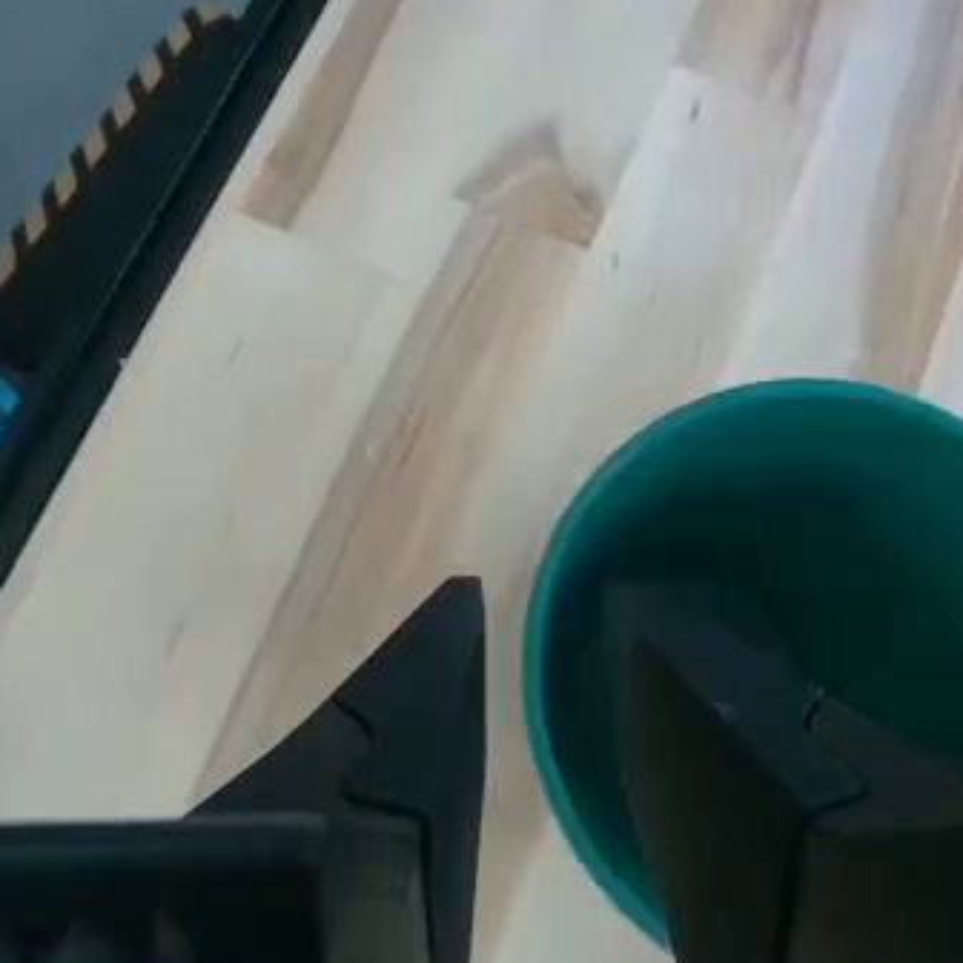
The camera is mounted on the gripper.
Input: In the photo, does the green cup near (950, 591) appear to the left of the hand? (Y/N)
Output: N
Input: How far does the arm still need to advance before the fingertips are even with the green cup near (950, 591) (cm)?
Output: 2.8 cm
